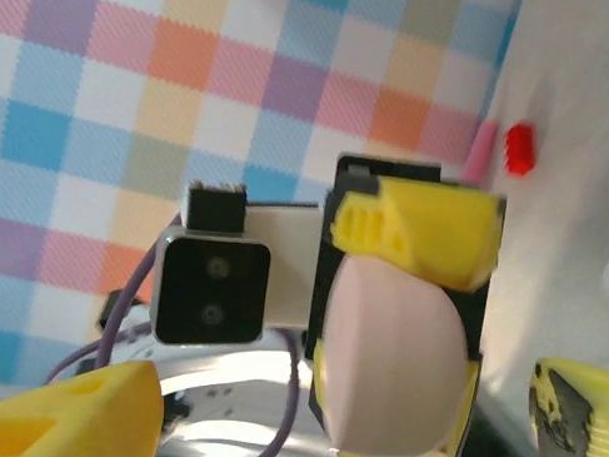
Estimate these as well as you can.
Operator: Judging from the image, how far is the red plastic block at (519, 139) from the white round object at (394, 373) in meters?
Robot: roughly 0.572 metres
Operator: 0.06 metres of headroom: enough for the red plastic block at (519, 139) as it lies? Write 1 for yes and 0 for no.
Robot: 1
